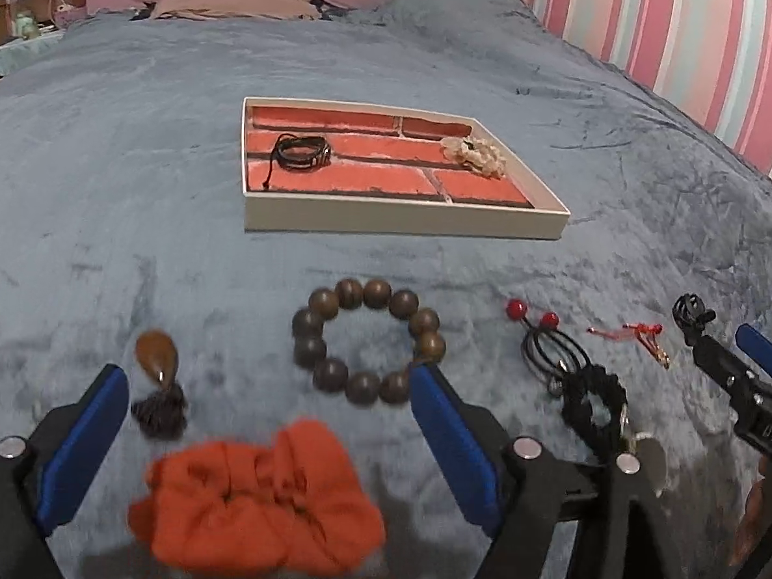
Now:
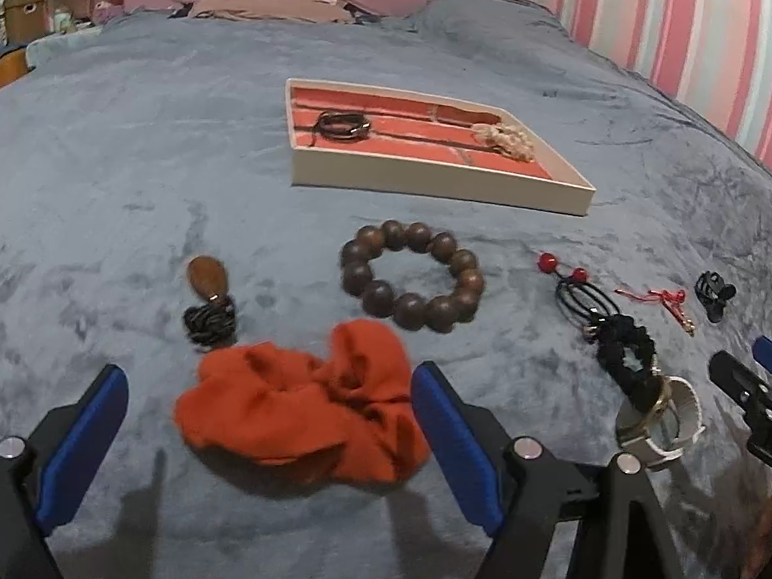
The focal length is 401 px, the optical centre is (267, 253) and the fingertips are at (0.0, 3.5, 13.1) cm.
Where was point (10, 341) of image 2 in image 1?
out of view
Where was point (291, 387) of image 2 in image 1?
[235, 498]
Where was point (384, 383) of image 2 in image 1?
[325, 493]
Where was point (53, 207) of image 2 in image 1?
[5, 266]
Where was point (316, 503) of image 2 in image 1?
out of view
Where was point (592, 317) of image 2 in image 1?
[559, 373]
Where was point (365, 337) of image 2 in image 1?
[306, 444]
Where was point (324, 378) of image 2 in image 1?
[270, 478]
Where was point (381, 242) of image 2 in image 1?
[336, 305]
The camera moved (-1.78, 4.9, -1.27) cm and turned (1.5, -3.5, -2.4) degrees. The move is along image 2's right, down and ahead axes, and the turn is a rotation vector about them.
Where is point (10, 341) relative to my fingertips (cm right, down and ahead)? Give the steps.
Same point in image 1: out of view, so can't triangulate
Estimated depth ~ 19.1 cm
Right of the camera ~ -14.7 cm
Down from the camera ~ 5.0 cm
Offset = (right, down, depth) - fingertips = (-14.7, 5.0, 19.1) - (0.0, 3.5, 13.1) = (-14.7, 1.5, 6.0) cm
Is that point where the fingertips would close? no
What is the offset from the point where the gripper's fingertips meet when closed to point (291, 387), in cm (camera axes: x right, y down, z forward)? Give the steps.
Same point in image 1: (235, 498)
Lens distortion: too large to triangulate
Estimated depth ~ 14.8 cm
Right of the camera ~ 0.9 cm
Down from the camera ~ 5.1 cm
Offset = (right, down, depth) - fingertips = (0.9, 5.1, 14.8) - (0.0, 3.5, 13.1) = (0.9, 1.6, 1.7) cm
Is that point where the fingertips would close? no
